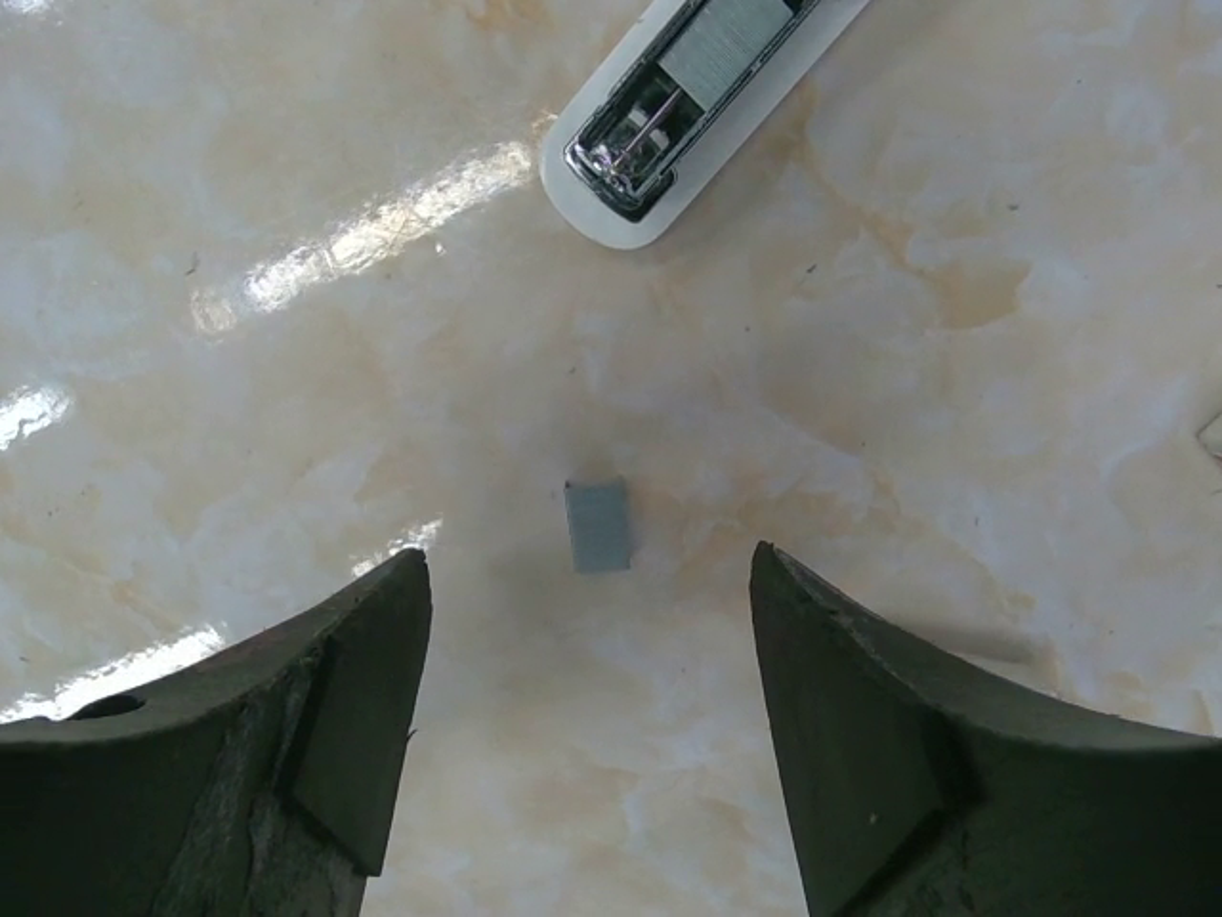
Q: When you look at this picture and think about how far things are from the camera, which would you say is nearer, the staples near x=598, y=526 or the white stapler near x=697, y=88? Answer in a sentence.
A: Comparing the staples near x=598, y=526 with the white stapler near x=697, y=88, the nearer to the camera is the white stapler.
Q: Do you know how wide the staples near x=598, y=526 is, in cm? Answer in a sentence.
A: For the staples near x=598, y=526, the width is 1.5 centimeters.
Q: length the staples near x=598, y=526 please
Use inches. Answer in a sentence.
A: The estimated length of the staples near x=598, y=526 is 0.9 inches.
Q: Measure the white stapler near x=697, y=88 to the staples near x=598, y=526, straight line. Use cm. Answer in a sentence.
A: The direct distance between the white stapler near x=697, y=88 and the staples near x=598, y=526 works out to 9.4 centimeters.
